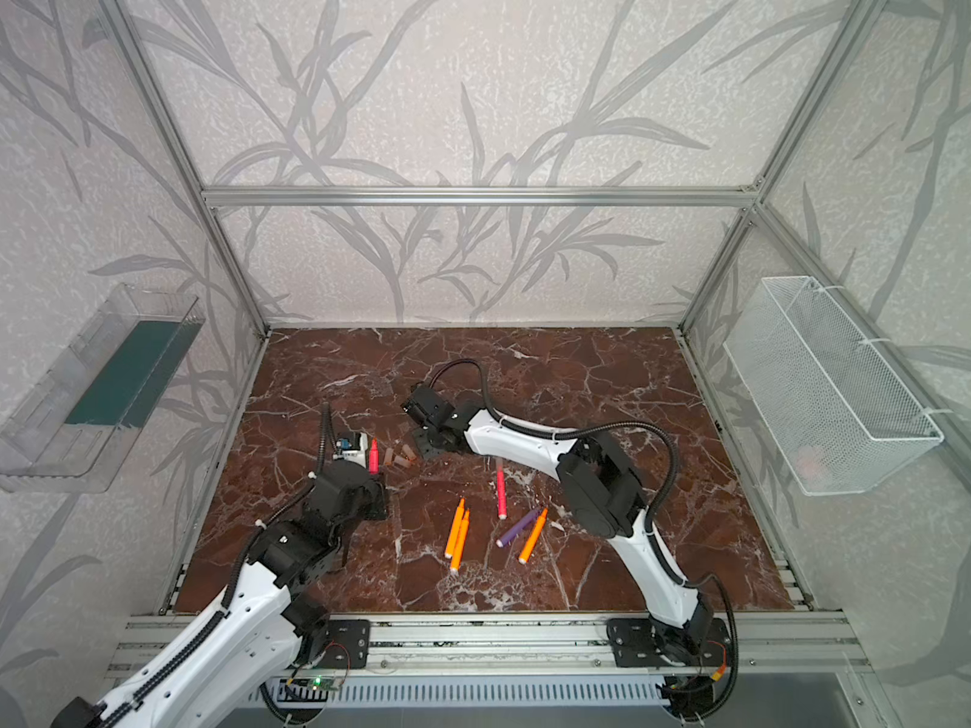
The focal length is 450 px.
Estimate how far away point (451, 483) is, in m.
0.949
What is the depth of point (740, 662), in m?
0.729
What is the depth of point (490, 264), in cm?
113.6
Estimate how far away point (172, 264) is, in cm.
90.4
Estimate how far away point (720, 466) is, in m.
0.973
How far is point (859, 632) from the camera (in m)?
0.762
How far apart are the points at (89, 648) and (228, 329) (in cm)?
68.5
